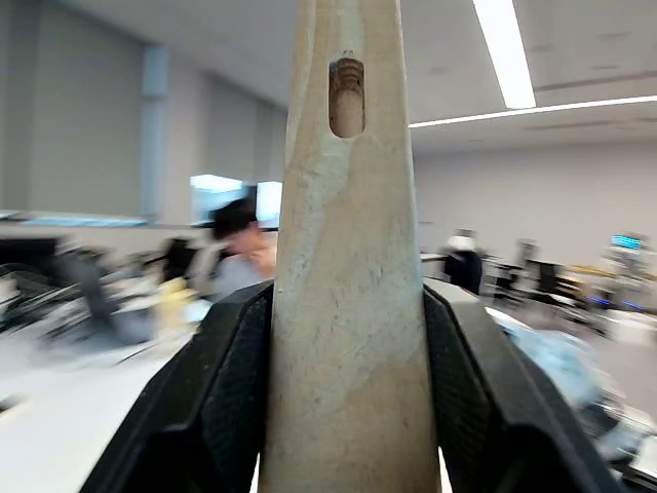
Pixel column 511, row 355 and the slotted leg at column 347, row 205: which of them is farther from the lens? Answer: slotted leg at column 347, row 205
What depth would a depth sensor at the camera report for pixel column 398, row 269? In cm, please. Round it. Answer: 8
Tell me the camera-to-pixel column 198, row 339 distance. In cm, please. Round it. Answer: 6
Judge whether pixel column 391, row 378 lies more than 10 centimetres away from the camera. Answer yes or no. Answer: no
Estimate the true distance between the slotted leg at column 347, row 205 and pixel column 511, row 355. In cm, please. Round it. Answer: 5
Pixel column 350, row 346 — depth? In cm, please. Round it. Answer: 7
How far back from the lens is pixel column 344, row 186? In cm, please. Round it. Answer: 8
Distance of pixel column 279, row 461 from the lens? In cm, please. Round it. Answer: 7
